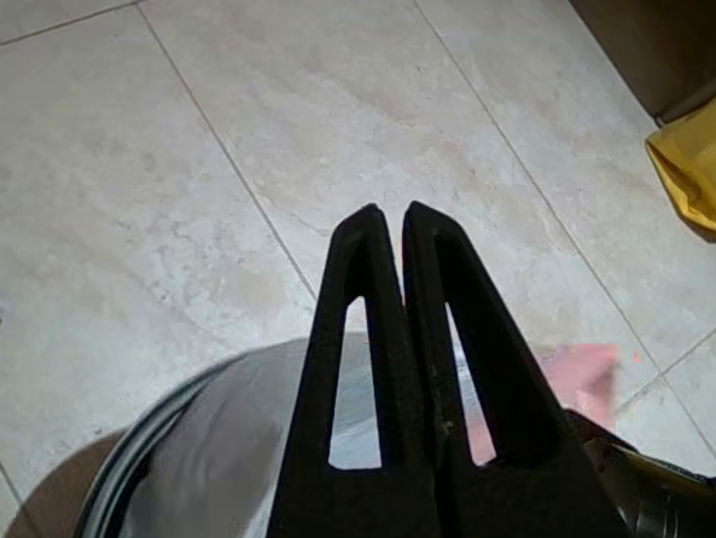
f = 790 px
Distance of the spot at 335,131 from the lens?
Roughly 69.9 cm
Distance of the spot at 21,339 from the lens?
Roughly 55.9 cm
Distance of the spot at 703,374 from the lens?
Roughly 74.0 cm
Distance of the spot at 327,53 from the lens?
Roughly 72.0 cm
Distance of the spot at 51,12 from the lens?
Roughly 64.2 cm
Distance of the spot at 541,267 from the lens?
Roughly 72.0 cm
